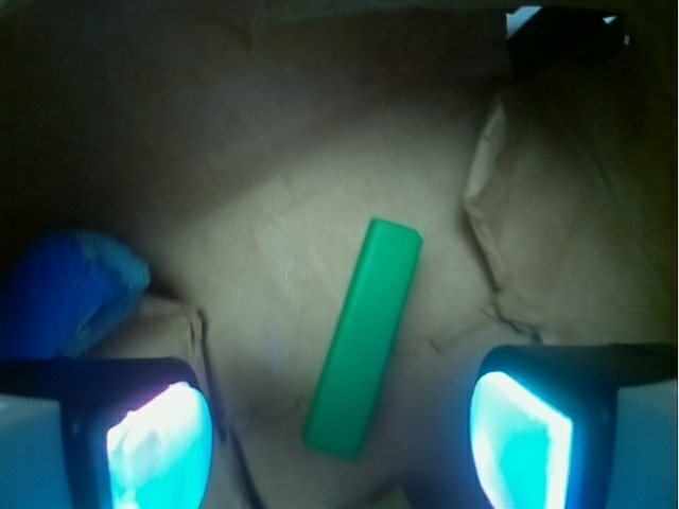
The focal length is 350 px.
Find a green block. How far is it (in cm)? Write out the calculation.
Location: (365, 335)
Edge pixels: (328, 453), (399, 225)
Apparent span = √((399 − 328)² + (453 − 225)²) = 239 px
True span ≈ 6.1 cm
Depth = focal length × true span ÷ apparent span = 350 × 6.1 ÷ 239 = 8.9 cm
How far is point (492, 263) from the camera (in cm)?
10.7
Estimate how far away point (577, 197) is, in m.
0.11
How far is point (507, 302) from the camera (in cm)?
10.9
